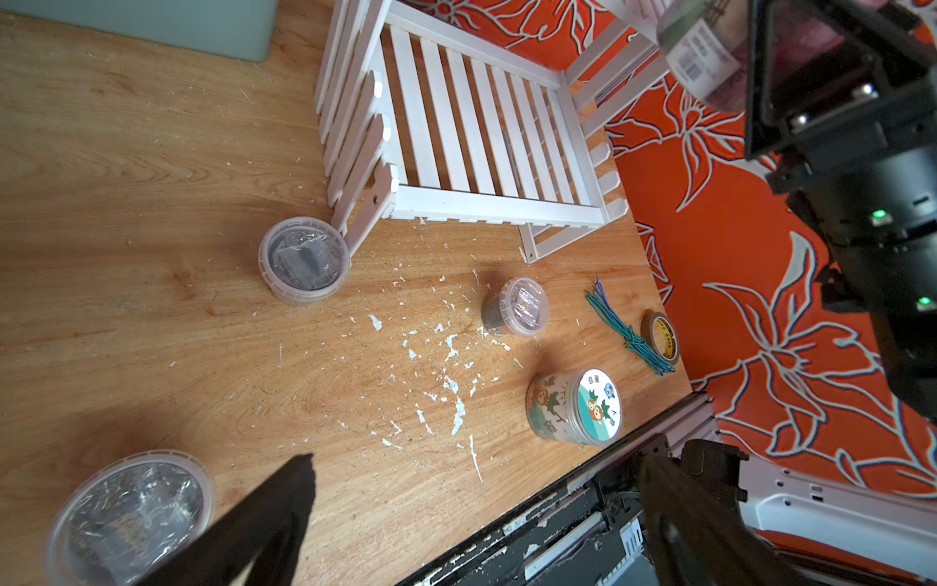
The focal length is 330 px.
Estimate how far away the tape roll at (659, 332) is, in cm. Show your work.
True size ~ 10.9 cm
Opposite edges: (645, 315), (679, 356)
Size in the image = sqrt((679 - 645)**2 + (356 - 315)**2) = 53 px
Depth = focal length * true size / size in the image = 330 * 10.9 / 53 = 67.9 cm
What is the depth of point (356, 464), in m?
0.311
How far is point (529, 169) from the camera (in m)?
0.374
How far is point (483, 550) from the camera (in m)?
0.355
